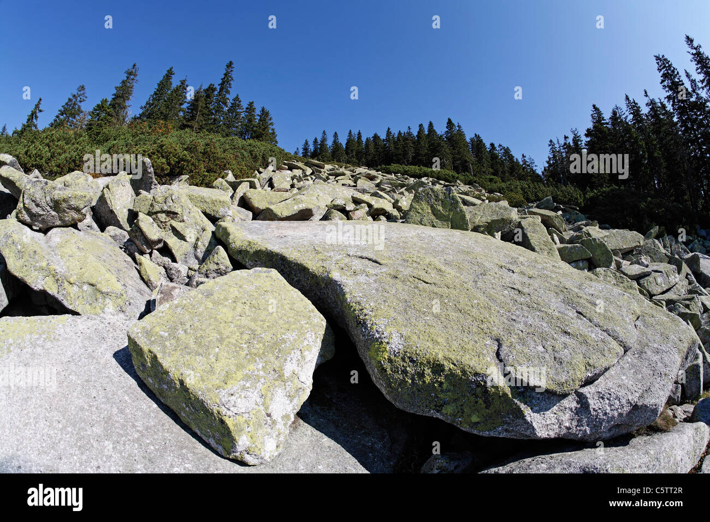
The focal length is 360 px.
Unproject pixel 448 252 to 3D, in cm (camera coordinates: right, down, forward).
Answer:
(197, -18, 761)

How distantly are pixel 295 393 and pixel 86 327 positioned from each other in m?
3.45

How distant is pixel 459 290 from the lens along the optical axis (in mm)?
5871

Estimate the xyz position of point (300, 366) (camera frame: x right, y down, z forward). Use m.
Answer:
(-0.74, 1.43, 4.86)

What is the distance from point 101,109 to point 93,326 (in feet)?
209

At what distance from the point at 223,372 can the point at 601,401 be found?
476 cm

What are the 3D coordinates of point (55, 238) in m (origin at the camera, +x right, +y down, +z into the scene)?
(-5.69, -0.42, 6.83)

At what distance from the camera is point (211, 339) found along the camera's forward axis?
15.3 feet

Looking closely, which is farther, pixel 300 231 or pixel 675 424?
pixel 300 231

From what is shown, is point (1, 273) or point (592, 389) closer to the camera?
point (592, 389)

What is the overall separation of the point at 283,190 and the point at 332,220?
7.60 metres

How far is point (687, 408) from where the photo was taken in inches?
260

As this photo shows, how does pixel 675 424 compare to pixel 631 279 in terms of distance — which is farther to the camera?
pixel 631 279

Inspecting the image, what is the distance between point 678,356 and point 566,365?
8.58ft

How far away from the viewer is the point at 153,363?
4.44m

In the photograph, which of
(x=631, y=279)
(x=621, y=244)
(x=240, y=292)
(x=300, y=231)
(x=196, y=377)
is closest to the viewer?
(x=196, y=377)

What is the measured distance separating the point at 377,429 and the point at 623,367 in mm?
3573

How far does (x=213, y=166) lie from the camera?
21.3m

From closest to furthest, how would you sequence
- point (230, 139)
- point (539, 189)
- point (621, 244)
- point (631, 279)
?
point (631, 279), point (621, 244), point (230, 139), point (539, 189)

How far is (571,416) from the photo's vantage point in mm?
4465

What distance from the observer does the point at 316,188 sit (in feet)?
46.0

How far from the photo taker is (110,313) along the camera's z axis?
6078 millimetres

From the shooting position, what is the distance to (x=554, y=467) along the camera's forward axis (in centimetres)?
417
